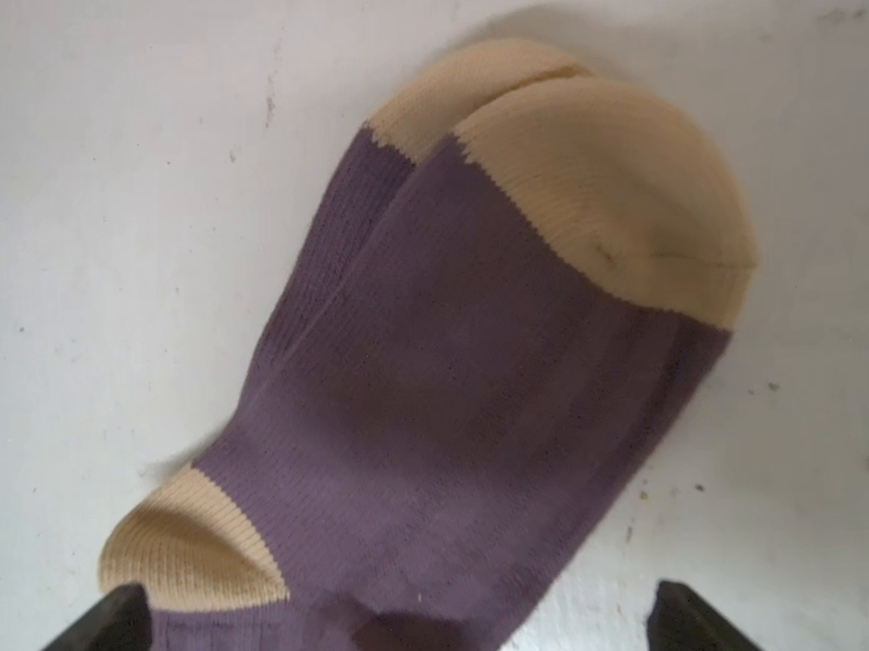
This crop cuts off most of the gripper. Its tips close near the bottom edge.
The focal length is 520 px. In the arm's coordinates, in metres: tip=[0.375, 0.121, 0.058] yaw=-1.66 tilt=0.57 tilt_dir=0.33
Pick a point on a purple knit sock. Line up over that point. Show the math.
Purple knit sock: pixel (404, 485)
Spot straight below the gripper: (430, 538)
Error right in the image ≈ -0.006 m
Error up in the image ≈ 0.013 m
Image right, in the arm's axes = (cos(yaw), sin(yaw)) = (cos(-1.66), sin(-1.66)) = (-0.089, -0.996)
Image up, in the arm's axes = (-sin(yaw), cos(yaw)) = (0.996, -0.089)
Move = error right × image right + error up × image up = -0.006 × (-0.089, -0.996) + 0.013 × (0.996, -0.089) = (0.013, 0.005) m
New position = tip + move = (0.375, 0.121) + (0.013, 0.005) = (0.388, 0.126) m
Distance to move = √(0.013² + 0.005²) = 0.014 m
Lined up to begin with (within 0.02 m)? 0.014 < 0.02, so yes
